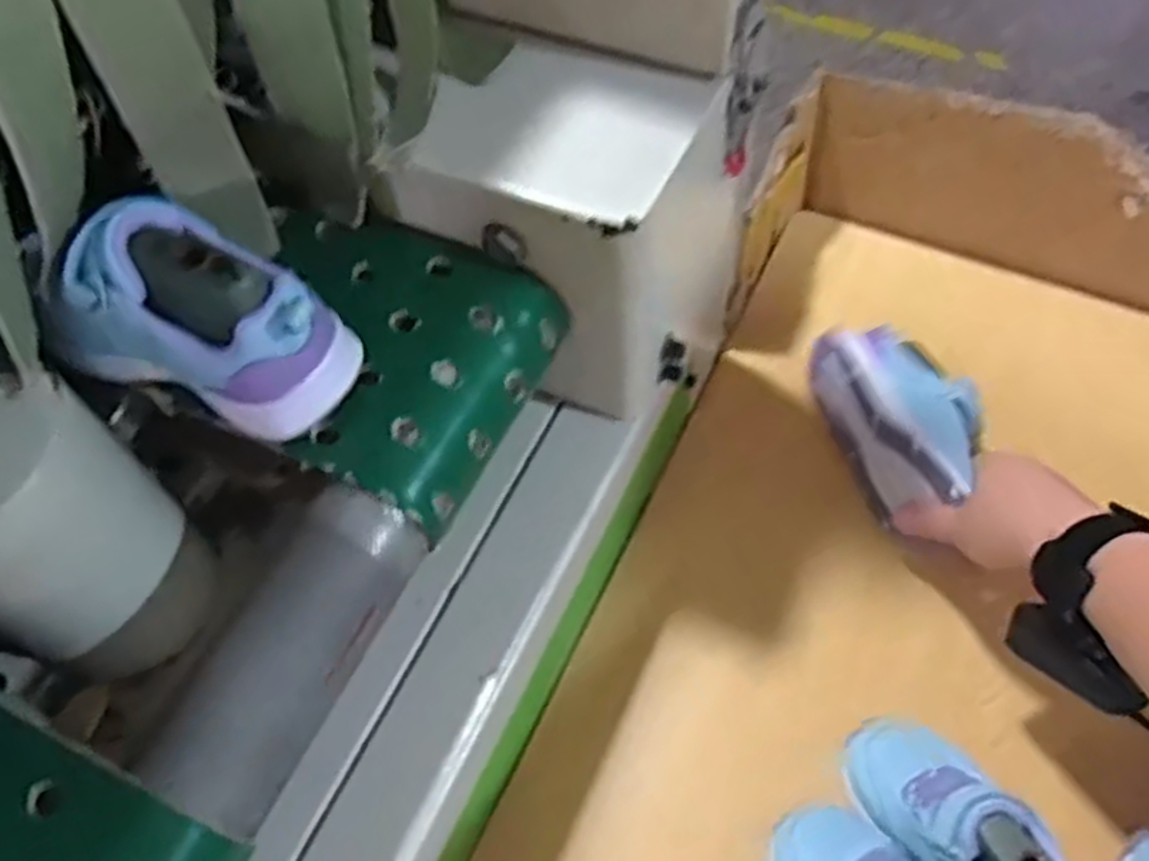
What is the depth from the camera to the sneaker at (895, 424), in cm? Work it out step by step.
Edge pixels: (862, 331), (949, 505)
True span across the view ≈ 13.7 cm
Apparent span = √((949 − 862)² + (505 − 331)²) = 195 px
Focal length ≈ 930 px
Depth = focal length × true span / apparent span = 930 × 13.7 / 195 = 65.3 cm
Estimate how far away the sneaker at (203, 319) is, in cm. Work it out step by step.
Edge pixels: (62, 252), (342, 401)
True span across the view ≈ 13.7 cm
Apparent span = √((342 − 62)² + (401 − 252)²) = 317 px
Depth = focal length × true span / apparent span = 930 × 13.7 / 317 = 40.2 cm
